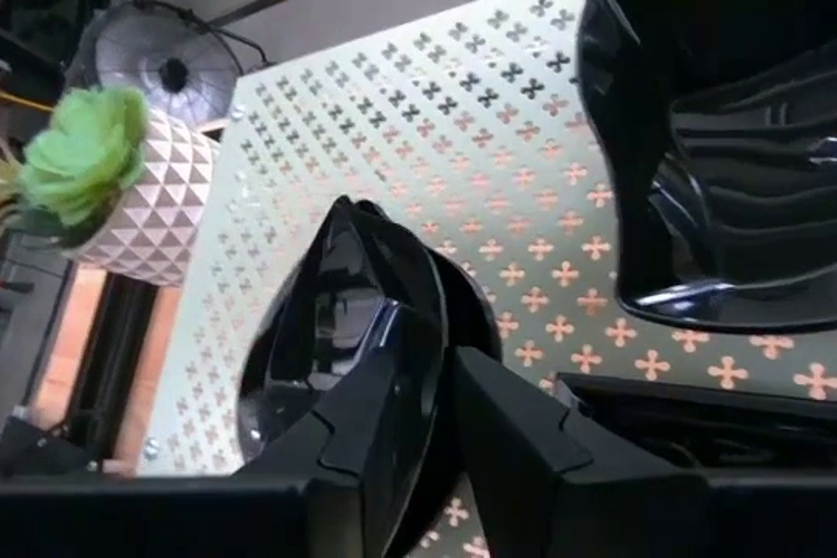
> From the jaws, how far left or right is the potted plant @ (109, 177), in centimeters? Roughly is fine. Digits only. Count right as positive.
-18
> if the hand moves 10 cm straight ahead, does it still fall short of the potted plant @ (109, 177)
Yes.
